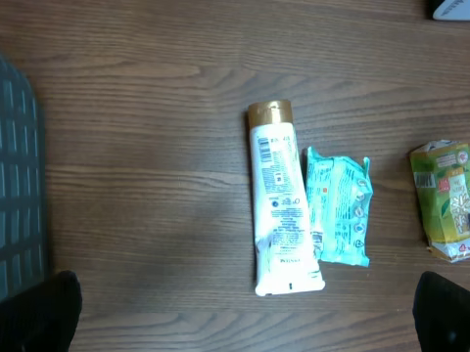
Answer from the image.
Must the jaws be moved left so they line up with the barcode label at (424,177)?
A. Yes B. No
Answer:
B
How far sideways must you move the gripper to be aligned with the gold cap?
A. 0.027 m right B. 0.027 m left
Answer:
A
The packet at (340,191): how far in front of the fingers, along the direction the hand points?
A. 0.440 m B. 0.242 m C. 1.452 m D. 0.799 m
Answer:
B
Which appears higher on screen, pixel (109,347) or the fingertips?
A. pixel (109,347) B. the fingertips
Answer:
B
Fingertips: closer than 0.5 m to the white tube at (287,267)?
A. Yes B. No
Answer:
A
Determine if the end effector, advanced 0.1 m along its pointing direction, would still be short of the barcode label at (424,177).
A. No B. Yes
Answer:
B
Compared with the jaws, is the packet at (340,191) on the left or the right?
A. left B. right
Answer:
B
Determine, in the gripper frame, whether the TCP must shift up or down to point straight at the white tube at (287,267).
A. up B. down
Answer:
B
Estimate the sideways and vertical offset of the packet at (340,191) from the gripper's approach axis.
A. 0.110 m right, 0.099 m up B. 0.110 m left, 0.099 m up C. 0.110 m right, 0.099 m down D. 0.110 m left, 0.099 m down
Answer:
C
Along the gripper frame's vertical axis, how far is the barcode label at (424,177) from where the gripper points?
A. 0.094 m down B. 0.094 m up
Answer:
A
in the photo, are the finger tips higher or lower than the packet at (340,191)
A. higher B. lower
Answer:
B
